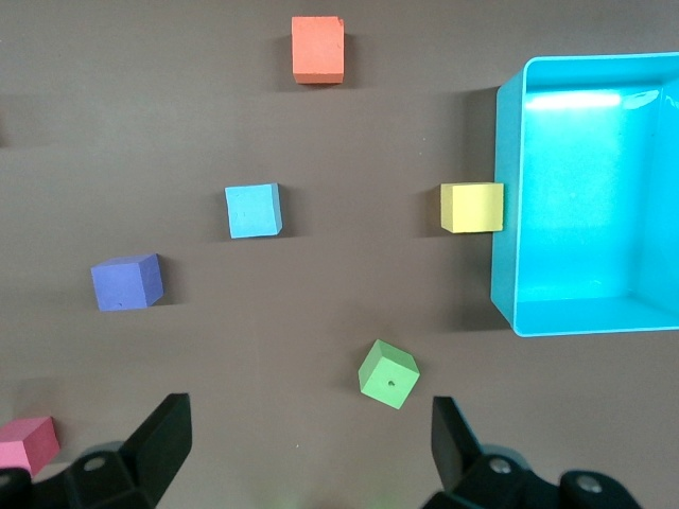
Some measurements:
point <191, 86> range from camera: 20.8in
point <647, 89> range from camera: 21.2in
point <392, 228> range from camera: 22.6in
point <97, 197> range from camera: 21.9in
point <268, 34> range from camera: 20.4in
